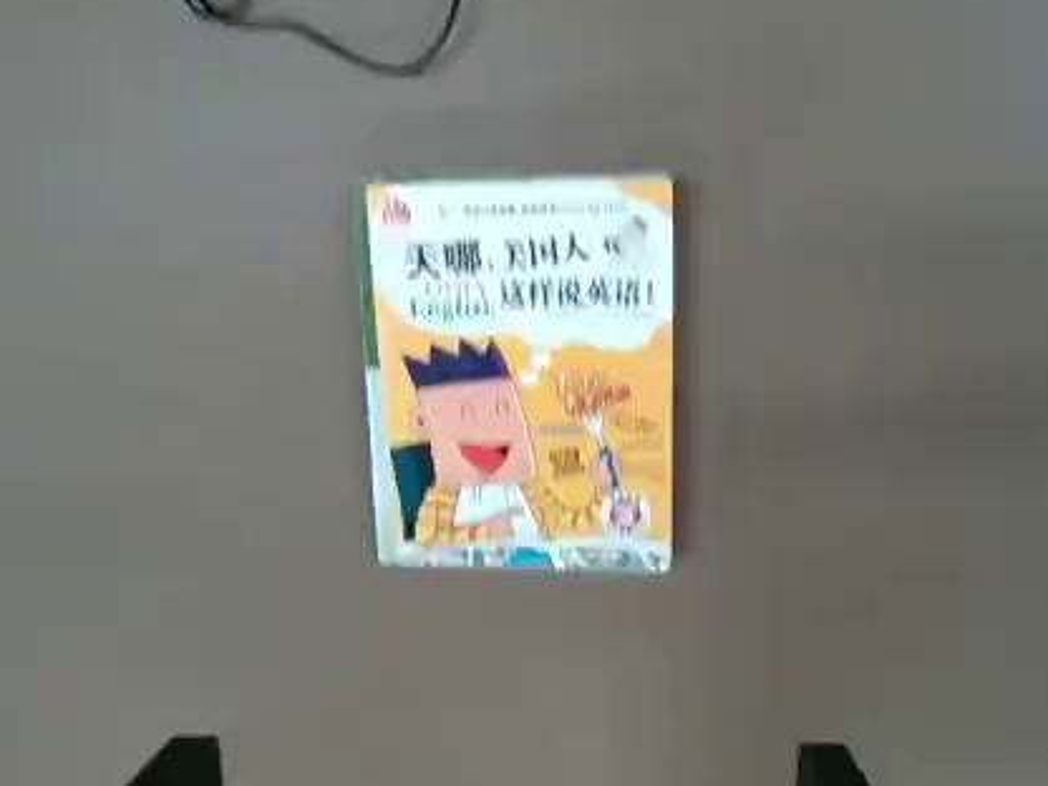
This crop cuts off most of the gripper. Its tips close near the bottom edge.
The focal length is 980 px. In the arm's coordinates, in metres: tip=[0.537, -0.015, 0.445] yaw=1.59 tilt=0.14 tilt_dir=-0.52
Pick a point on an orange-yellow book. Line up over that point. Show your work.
Orange-yellow book: pixel (525, 379)
Spot straight below the gripper: (617, 344)
Gap right in the image ~ -0.055 m
Gap up in the image ~ -0.021 m
Image right, in the arm's axes = (cos(yaw), sin(yaw)) = (cos(1.59), sin(1.59)) = (-0.019, 1.000)
Image up, in the arm's axes = (-sin(yaw), cos(yaw)) = (-1.000, -0.019)
Move = gap right * image right + gap up * image up = -0.055 * (-0.019, 1.000) + (-0.021) * (-1.000, -0.019) = (0.022, -0.055) m
Goal = tip + move = (0.537, -0.015) + (0.022, -0.055) = (0.559, -0.070) m
Distance to move = sqrt(0.022**2 + (-0.055)**2) = 0.059 m
Lined up before the move (within 0.02 m)? 0.059 >= 0.02, so no
